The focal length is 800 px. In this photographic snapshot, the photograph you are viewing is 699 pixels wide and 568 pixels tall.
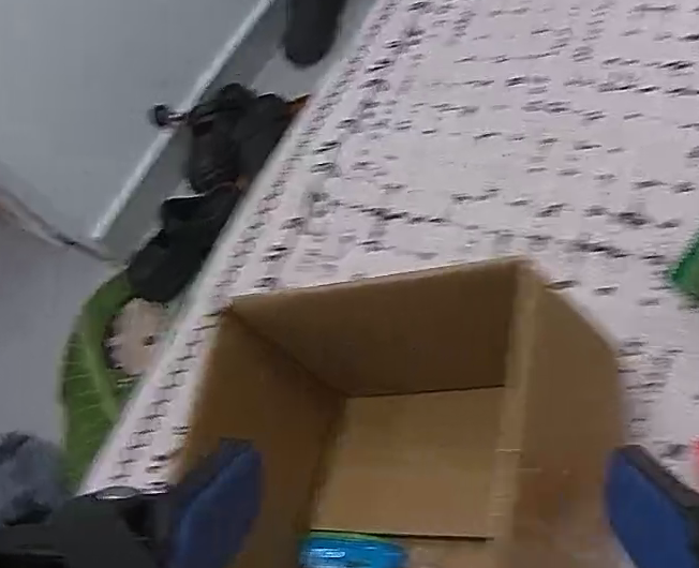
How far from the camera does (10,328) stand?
1.599m

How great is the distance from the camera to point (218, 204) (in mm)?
1284

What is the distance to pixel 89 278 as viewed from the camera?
59.09 inches

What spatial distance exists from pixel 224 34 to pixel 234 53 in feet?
0.136

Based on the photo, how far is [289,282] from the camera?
1.550 ft

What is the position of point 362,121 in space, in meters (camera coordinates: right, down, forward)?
(0.008, -0.104, 0.507)

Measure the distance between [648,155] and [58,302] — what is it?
1375 mm

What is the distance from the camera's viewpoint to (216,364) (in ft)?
1.110

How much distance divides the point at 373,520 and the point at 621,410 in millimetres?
126

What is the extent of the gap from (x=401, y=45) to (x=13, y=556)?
0.486 m

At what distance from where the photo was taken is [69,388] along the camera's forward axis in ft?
4.442

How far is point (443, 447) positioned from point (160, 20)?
49.63 inches

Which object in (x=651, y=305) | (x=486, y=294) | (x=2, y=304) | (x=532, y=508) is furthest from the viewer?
(x=2, y=304)

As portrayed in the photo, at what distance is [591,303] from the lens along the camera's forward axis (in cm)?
34.9

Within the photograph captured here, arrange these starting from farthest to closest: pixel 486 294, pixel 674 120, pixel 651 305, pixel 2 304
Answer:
pixel 2 304 > pixel 674 120 > pixel 651 305 > pixel 486 294

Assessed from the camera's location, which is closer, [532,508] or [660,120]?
[532,508]

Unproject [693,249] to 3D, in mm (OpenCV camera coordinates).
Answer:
(144, -14, 315)

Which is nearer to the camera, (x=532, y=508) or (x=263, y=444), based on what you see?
(x=532, y=508)

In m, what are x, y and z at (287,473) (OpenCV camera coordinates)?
(-0.029, 0.086, 0.358)

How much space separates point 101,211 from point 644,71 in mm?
1204

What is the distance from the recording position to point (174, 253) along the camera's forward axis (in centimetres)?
126.0

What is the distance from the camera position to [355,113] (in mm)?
515
